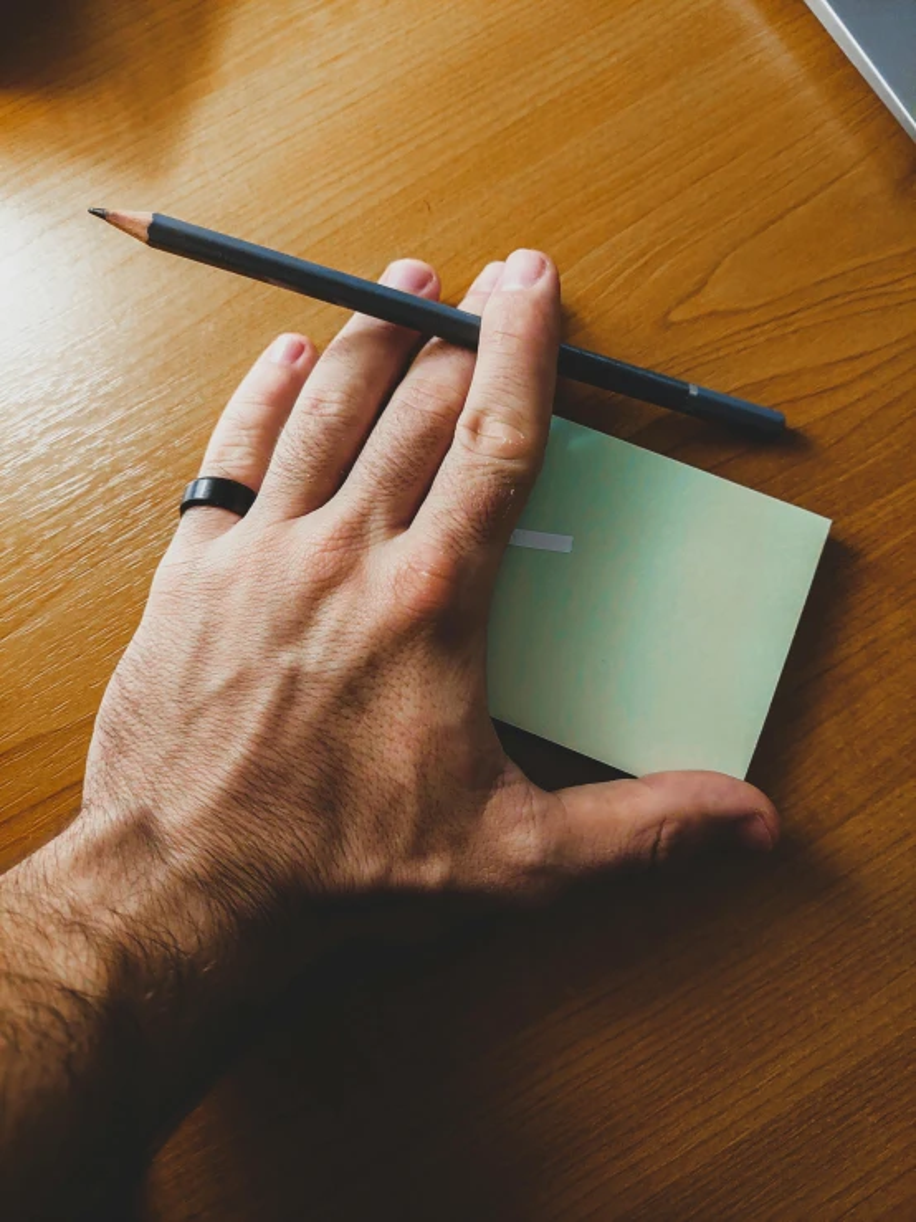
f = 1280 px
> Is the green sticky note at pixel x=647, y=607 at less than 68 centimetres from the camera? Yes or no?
yes
